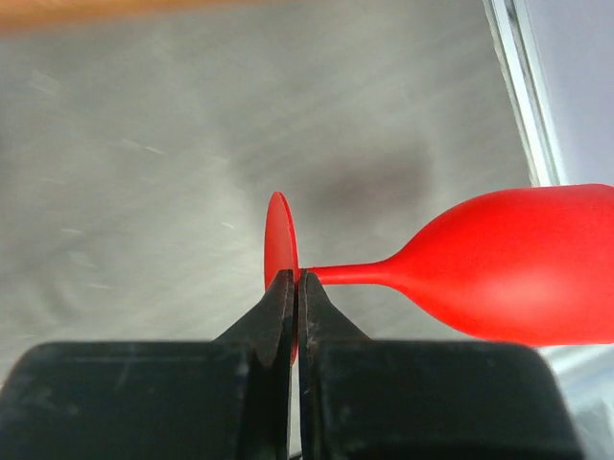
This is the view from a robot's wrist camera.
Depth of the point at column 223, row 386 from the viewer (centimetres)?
roughly 3 cm
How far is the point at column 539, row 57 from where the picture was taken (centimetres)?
roughly 31 cm
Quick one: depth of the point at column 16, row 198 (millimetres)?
roughly 290 mm
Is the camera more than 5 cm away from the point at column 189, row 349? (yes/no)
no
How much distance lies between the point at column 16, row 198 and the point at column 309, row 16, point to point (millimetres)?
roughly 265 mm
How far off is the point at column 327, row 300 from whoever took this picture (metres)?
roughly 0.11 m
